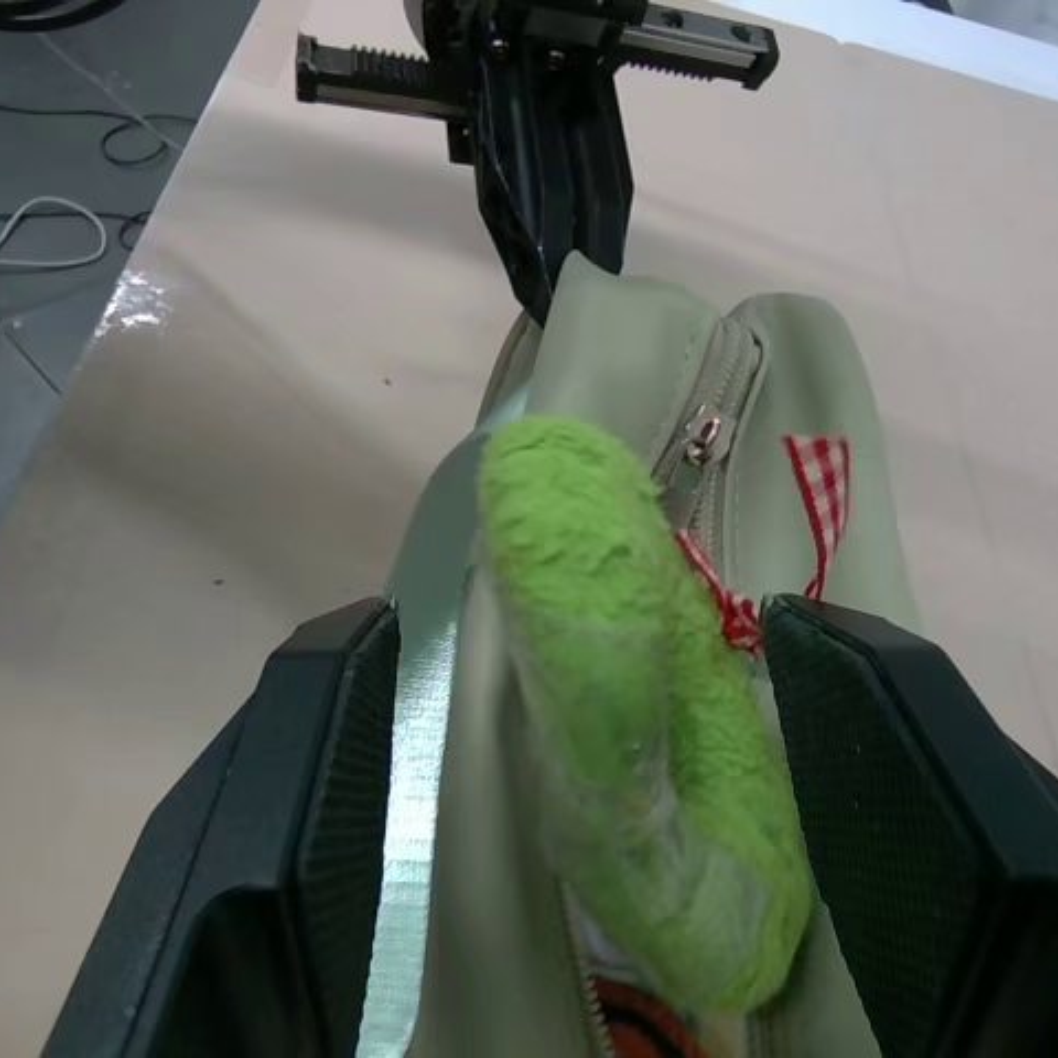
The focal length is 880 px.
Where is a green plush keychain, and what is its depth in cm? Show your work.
Location: (673, 836)
Endpoints: (579, 422), (713, 1011)
Size in pixels = sqrt((713 - 579)**2 + (1011 - 422)**2) = 604 px
Real size ~ 6.7 cm
Distance from the camera = focal length * real size / size in pixels = 880 * 6.7 / 604 = 9.8 cm
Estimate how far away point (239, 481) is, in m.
0.311
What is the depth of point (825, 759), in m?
0.084
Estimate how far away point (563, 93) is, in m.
0.206
